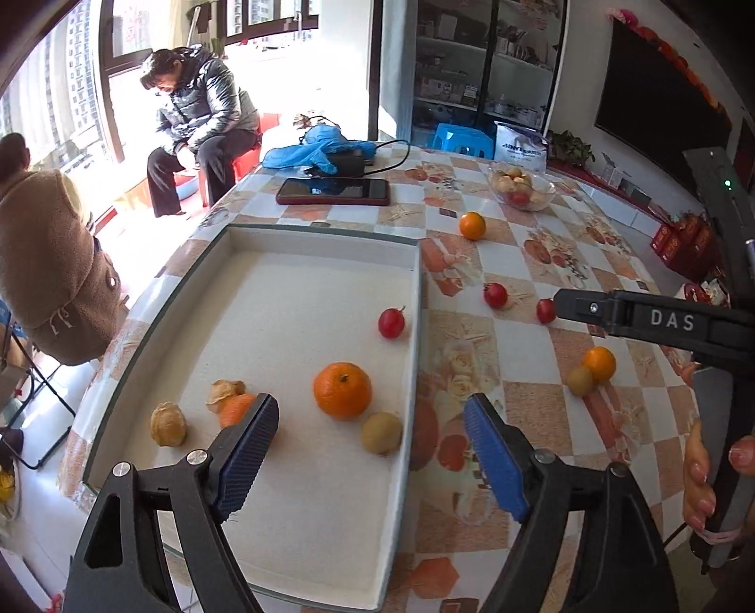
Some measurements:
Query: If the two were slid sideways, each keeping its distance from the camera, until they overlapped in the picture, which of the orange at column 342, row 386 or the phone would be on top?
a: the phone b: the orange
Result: b: the orange
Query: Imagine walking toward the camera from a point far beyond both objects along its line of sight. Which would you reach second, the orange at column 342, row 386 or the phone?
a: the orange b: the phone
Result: a: the orange
